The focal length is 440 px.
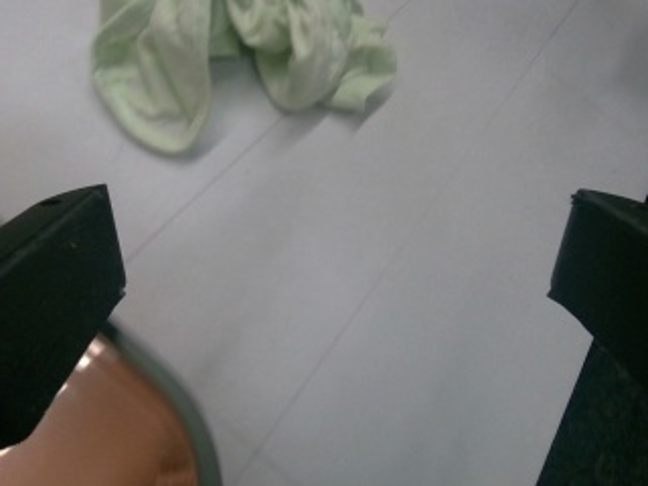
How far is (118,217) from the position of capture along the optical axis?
0.618ft

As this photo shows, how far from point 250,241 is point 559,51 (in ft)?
0.892

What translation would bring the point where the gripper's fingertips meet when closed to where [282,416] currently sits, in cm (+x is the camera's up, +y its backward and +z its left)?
(-6.3, -6.1, 2.3)

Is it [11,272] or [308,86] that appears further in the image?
[308,86]

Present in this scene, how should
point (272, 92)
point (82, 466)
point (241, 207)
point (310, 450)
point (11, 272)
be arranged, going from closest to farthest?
point (11, 272) → point (82, 466) → point (310, 450) → point (241, 207) → point (272, 92)

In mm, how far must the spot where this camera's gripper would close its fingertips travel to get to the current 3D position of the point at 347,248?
98

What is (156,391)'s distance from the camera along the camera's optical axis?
6.27 inches

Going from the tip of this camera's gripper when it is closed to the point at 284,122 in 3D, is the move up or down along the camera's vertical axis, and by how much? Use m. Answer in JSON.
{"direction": "up", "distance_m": 0.070}

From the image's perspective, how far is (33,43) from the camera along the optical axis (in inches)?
8.31

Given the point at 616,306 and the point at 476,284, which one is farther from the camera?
the point at 476,284

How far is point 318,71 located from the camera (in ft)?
0.692

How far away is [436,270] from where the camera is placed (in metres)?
0.220

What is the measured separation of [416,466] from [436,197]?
131 millimetres

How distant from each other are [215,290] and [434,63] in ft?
0.652

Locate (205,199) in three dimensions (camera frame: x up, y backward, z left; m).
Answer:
(0.020, -0.201, 0.055)

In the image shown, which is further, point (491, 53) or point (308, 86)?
point (491, 53)

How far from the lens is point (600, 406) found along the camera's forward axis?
215mm

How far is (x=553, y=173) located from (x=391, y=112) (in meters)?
0.106

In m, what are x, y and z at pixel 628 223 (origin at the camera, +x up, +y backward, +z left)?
(0.003, -0.073, -0.050)

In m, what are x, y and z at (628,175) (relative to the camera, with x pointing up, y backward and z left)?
(0.043, -0.287, -0.195)

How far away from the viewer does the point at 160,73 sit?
8.22 inches

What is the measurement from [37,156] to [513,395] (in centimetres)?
24.1

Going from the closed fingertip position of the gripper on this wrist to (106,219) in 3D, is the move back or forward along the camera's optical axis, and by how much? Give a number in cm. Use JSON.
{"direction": "back", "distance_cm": 3.4}

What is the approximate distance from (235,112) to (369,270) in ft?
0.347

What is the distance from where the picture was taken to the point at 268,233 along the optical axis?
0.203m

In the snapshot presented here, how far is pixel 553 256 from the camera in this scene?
244mm

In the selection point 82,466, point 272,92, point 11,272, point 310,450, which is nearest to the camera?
point 11,272
